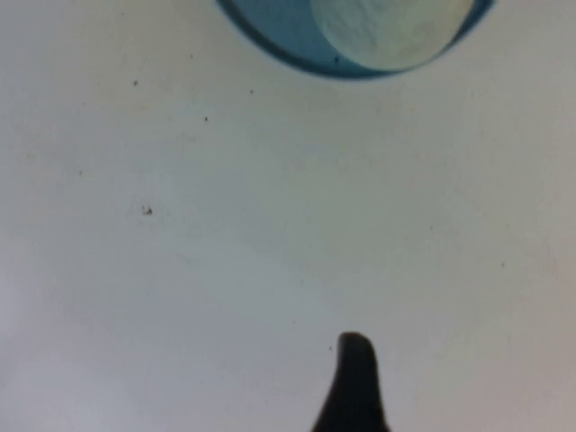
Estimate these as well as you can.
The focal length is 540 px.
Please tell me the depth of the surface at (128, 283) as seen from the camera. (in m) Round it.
0.35 meters from the camera.
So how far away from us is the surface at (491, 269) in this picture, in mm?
The depth is 337 millimeters.
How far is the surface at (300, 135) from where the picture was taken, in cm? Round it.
33 centimeters, roughly.
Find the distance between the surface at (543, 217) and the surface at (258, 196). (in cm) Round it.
17 centimeters or so.
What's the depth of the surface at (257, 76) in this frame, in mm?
I'd say 331 millimeters.
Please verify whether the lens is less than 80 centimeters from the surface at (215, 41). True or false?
True.
